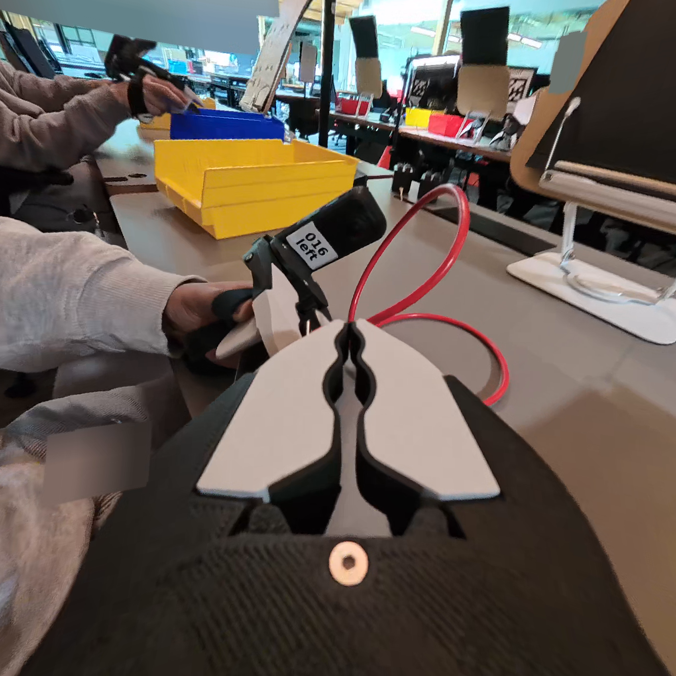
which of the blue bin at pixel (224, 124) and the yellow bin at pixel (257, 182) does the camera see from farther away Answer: the blue bin
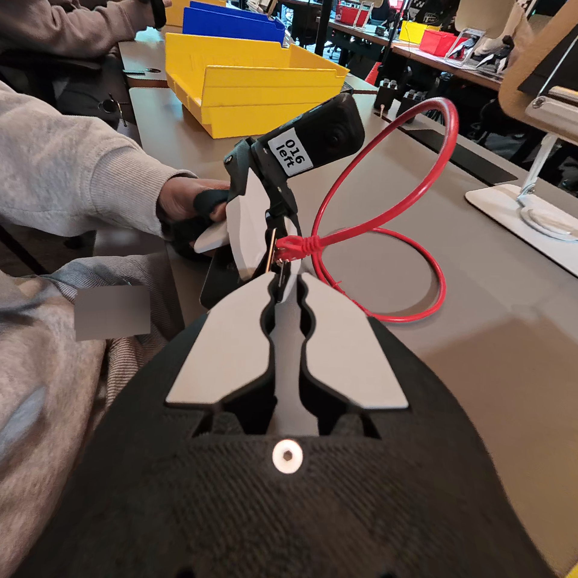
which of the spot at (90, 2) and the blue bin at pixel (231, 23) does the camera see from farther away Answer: the spot at (90, 2)
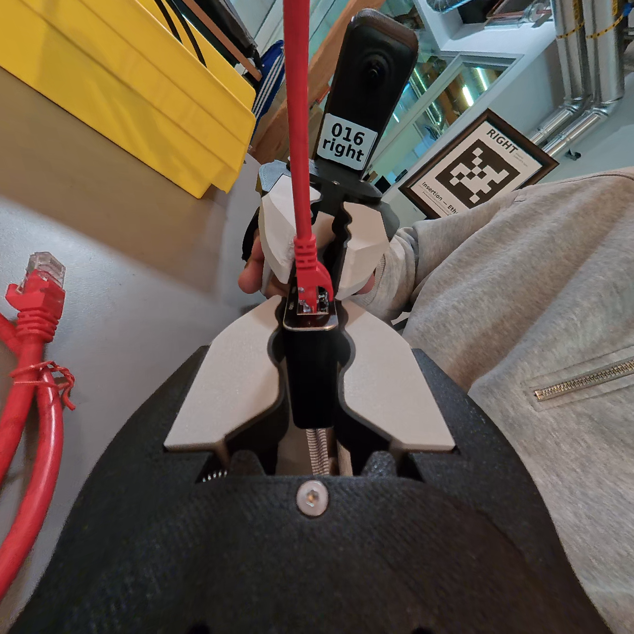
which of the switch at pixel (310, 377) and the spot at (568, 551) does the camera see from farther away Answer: the spot at (568, 551)
